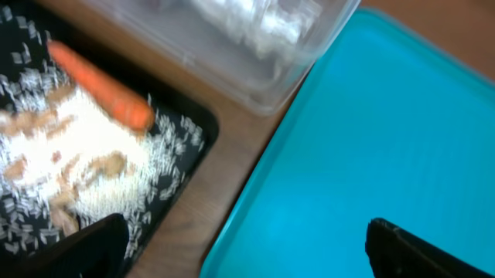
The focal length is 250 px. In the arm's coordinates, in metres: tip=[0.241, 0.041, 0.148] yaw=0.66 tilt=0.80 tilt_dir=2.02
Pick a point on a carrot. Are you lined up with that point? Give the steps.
Carrot: at (126, 106)
Going straight down, the gripper lands at: (212, 225)
Offset right in the picture ≈ -0.085 m
Offset up in the picture ≈ 0.100 m
Picture right, in the arm's axes = (cos(yaw), sin(yaw)) = (cos(0.66), sin(0.66)) = (0.790, 0.613)
Picture up, in the arm's axes = (-sin(yaw), cos(yaw)) = (-0.613, 0.790)
Move = offset right × picture right + offset up × picture up = -0.085 × (0.790, 0.613) + 0.100 × (-0.613, 0.790) = (-0.128, 0.027) m
New position = tip + move = (0.241, 0.041) + (-0.128, 0.027) = (0.113, 0.068) m
Distance to move = √((-0.128)² + 0.027²) = 0.131 m
Lined up (within 0.02 m)? 0.131 ≥ 0.02, so no
